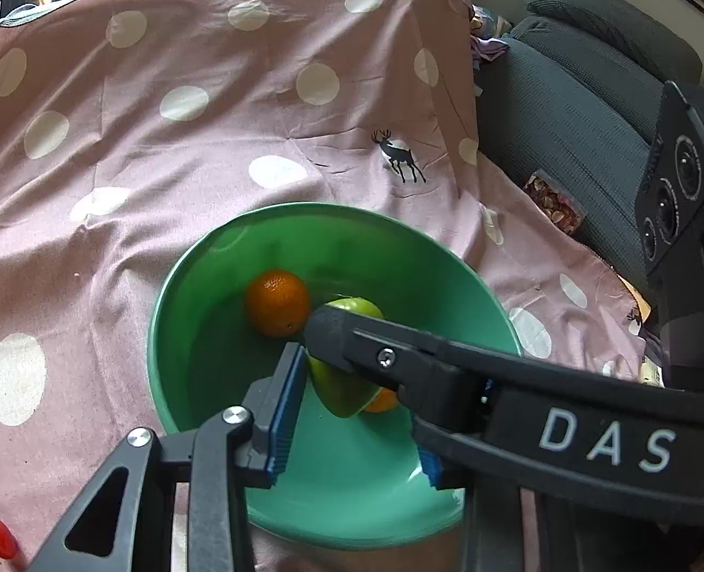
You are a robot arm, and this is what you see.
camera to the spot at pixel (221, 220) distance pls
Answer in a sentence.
The depth is 0.270 m.

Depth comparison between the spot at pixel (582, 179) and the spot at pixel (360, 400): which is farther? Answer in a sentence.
The spot at pixel (582, 179) is farther.

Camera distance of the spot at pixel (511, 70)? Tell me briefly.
0.569 m from the camera.

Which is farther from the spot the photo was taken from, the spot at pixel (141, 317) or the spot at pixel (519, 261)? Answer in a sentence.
The spot at pixel (519, 261) is further away.

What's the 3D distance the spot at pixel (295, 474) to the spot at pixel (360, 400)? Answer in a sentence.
That's roughly 0.097 m.

